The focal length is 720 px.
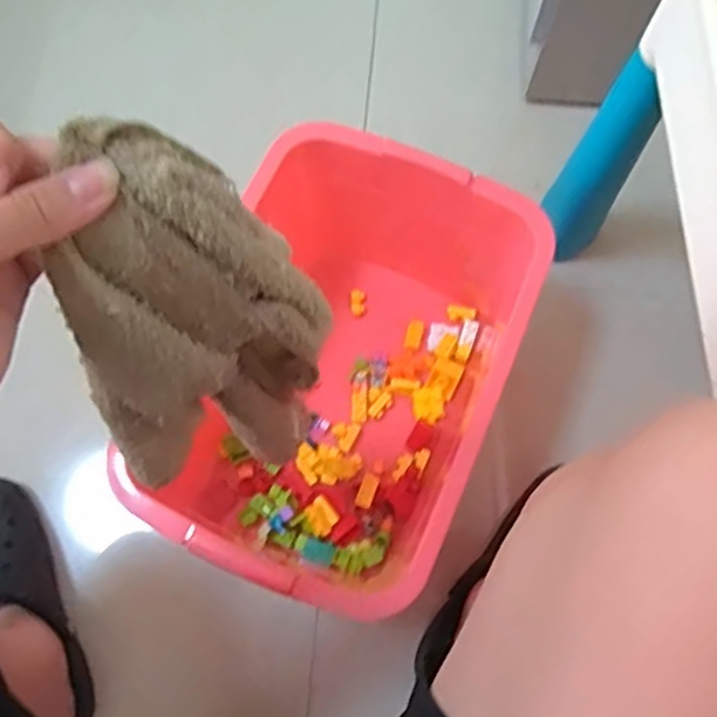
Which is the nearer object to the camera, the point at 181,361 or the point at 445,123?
the point at 181,361

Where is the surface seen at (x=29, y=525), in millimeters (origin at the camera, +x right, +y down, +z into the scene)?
(-332, 169, 729)

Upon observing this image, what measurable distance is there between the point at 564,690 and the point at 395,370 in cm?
51.7

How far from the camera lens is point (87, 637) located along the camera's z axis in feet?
2.477

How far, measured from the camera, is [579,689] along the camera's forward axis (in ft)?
0.969

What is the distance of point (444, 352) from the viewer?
798mm

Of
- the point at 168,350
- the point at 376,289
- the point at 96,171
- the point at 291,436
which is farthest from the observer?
the point at 376,289

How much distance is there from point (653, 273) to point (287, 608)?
55.2cm

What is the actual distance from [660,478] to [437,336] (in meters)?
0.521

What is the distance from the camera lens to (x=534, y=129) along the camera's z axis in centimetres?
94.2

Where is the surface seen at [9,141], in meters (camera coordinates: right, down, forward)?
(-0.120, -0.075, 0.249)

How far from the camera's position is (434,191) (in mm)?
689

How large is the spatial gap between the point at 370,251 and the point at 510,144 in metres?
0.302

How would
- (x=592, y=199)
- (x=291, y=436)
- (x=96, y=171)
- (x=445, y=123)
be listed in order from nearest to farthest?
(x=96, y=171)
(x=291, y=436)
(x=592, y=199)
(x=445, y=123)

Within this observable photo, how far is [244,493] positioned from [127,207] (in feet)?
1.804

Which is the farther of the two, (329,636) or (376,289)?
(376,289)

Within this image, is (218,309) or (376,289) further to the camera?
(376,289)

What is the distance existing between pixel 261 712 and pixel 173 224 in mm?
608

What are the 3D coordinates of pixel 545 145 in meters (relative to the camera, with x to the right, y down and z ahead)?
(0.245, -0.279, 0.946)

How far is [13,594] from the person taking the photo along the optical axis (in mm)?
678

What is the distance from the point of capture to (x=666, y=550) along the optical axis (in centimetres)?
29.4

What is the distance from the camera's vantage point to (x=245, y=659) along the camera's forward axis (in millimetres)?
751

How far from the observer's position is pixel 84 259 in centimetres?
26.3
